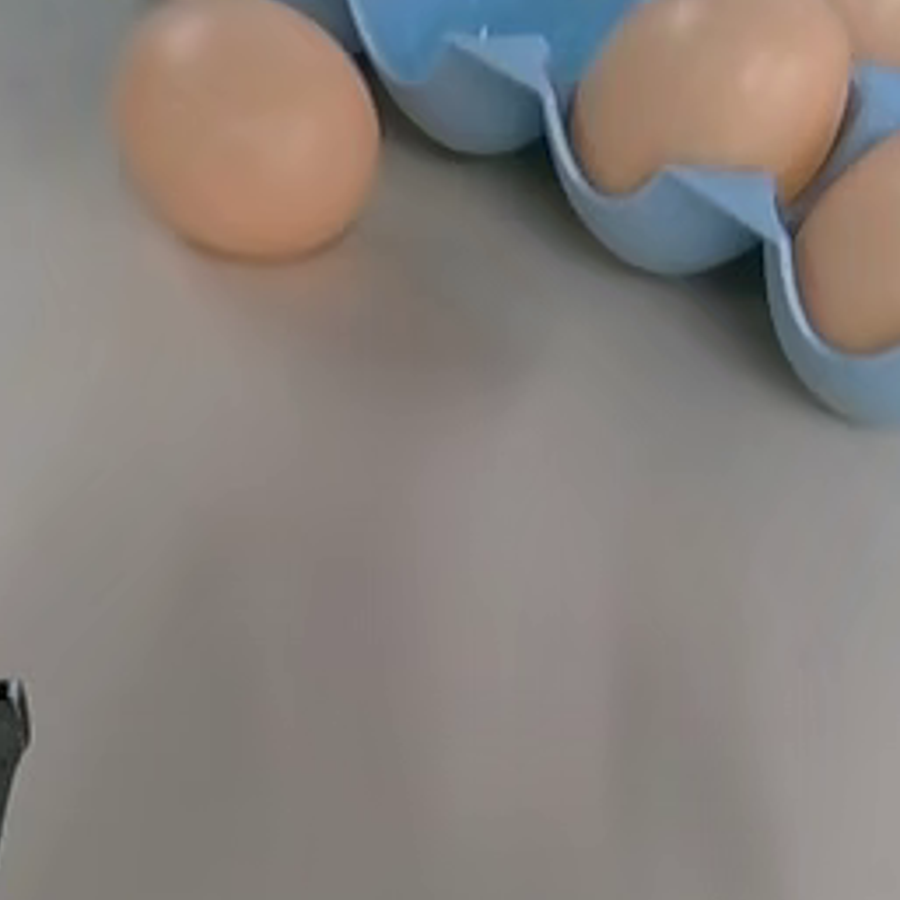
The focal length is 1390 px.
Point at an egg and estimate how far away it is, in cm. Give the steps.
Position in the image: (239, 106)
Endpoints: (116, 83), (372, 169)
Size in pixels = sqrt((372 - 116)^2 + (169 - 83)^2) = 270 px
Physical size ≈ 4.4 cm
Depth = focal length * physical size / size in pixels = 1390 * 4.4 / 270 = 22.7 cm
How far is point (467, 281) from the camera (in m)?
0.250
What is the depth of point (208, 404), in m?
0.221
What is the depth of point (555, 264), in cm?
25.7
